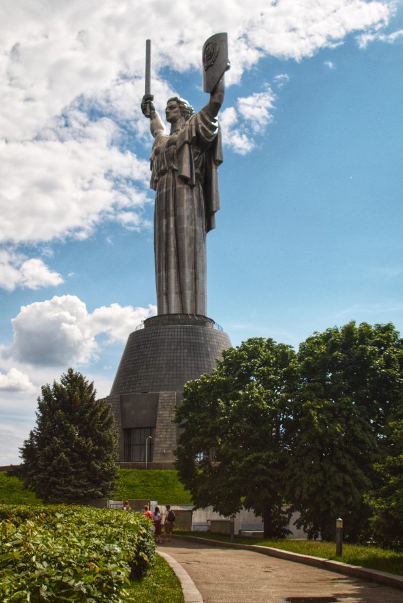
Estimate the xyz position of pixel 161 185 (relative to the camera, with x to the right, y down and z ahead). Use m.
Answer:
(-2.96, -8.47, 46.51)

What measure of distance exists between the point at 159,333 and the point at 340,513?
83.4 feet

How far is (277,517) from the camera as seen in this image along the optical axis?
905 inches

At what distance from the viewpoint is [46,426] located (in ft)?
93.5

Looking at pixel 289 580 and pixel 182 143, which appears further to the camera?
pixel 182 143

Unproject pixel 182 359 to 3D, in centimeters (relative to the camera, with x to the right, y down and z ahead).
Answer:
(-125, 383, 4208)

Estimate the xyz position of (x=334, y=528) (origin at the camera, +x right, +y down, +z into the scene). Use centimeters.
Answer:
(419, 714, 1991)

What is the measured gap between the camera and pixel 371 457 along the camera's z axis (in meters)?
20.3

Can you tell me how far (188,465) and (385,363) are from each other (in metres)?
9.09

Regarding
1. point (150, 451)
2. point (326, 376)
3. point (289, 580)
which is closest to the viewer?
point (289, 580)

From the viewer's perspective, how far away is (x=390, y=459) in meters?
13.3

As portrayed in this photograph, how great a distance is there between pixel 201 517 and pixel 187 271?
1907 centimetres

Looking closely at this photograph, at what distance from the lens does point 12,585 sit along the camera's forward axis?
444 cm

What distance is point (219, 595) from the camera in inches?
372

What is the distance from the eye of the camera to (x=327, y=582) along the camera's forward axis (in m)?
10.8

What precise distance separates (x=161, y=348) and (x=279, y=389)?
19792mm

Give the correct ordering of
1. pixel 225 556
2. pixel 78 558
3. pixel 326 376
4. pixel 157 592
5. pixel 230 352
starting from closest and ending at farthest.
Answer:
1. pixel 78 558
2. pixel 157 592
3. pixel 225 556
4. pixel 326 376
5. pixel 230 352

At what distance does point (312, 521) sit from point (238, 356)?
745 centimetres

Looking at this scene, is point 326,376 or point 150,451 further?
point 150,451

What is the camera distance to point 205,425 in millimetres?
25344

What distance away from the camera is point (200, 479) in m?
25.6

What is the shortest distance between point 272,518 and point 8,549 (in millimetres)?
19188

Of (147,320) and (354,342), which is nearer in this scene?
(354,342)
